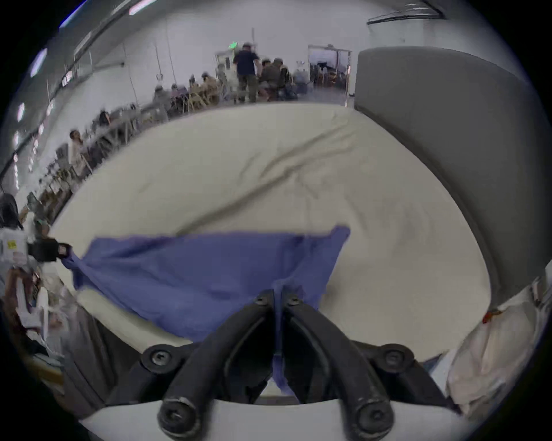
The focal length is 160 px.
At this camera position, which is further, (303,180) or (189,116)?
(189,116)

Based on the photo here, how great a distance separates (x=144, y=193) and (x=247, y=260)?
0.402 metres

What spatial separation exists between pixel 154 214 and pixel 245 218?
232 millimetres

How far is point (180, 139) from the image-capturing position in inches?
26.13

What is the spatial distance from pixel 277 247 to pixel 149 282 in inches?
9.10

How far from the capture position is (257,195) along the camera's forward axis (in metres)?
0.337

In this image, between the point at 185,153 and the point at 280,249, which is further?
the point at 185,153

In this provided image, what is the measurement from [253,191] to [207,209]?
4.12 inches

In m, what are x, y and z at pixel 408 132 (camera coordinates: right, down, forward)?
(0.591, -0.394, 0.496)

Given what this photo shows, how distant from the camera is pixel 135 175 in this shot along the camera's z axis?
47.2 cm

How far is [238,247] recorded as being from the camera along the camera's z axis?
0.832 feet

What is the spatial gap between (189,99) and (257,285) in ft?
17.430

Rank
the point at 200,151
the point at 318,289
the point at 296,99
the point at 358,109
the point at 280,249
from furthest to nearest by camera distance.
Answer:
the point at 296,99, the point at 358,109, the point at 200,151, the point at 280,249, the point at 318,289

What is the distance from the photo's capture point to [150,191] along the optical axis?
382 mm

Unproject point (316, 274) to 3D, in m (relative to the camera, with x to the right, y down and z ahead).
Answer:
(0.058, 0.078, 0.223)

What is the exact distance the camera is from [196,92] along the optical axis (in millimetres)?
3285

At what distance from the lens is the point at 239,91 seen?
2638 mm

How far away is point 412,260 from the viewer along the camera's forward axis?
0.219 m

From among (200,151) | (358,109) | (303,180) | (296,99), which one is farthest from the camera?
(296,99)

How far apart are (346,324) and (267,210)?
0.765 ft

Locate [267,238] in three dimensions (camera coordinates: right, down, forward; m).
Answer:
(-0.014, 0.029, 0.264)

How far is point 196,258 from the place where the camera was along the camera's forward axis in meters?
0.241

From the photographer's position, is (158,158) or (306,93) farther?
(306,93)
